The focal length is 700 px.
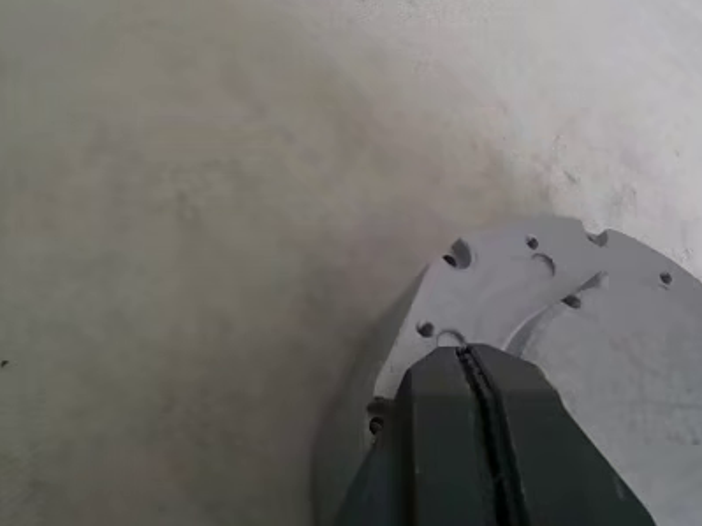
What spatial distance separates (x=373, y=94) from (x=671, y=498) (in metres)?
0.118

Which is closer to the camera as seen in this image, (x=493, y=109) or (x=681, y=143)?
(x=493, y=109)

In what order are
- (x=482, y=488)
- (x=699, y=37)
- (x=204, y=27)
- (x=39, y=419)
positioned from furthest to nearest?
1. (x=699, y=37)
2. (x=204, y=27)
3. (x=39, y=419)
4. (x=482, y=488)

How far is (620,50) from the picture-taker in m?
0.316

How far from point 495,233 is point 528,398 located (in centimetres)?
6.1

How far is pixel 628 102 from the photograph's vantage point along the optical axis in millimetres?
294

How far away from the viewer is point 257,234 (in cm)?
13.6

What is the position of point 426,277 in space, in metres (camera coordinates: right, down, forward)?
(0.014, 0.003, 0.125)

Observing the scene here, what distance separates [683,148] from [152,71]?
0.852ft

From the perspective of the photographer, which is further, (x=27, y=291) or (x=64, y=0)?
(x=64, y=0)

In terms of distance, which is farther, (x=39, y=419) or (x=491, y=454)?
(x=39, y=419)

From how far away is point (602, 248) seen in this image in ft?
0.448

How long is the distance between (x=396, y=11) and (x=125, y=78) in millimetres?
99

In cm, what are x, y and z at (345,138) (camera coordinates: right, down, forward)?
(-0.1, -2.9, 16.6)

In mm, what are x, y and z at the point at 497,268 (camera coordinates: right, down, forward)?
(27, 1, 127)

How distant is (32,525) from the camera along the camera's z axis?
9.0 centimetres

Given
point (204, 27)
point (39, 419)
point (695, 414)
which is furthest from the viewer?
point (204, 27)

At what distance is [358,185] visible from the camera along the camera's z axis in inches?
6.32

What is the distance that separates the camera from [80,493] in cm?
9.6

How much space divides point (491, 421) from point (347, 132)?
0.352 feet

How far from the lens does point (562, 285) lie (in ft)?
0.424

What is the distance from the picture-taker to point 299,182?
0.149 m
